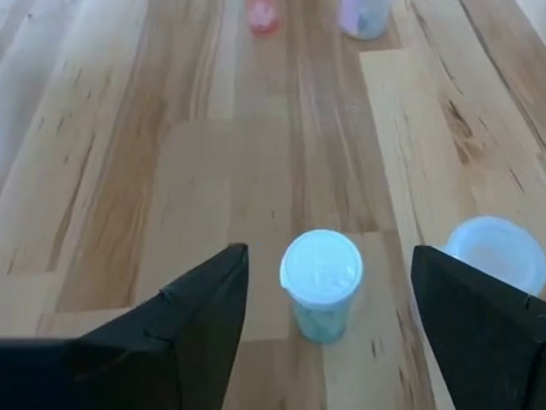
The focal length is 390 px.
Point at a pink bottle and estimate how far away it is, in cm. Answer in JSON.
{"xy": [256, 7], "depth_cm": 28.4}
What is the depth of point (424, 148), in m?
0.23
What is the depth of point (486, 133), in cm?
23.2
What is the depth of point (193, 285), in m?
0.08
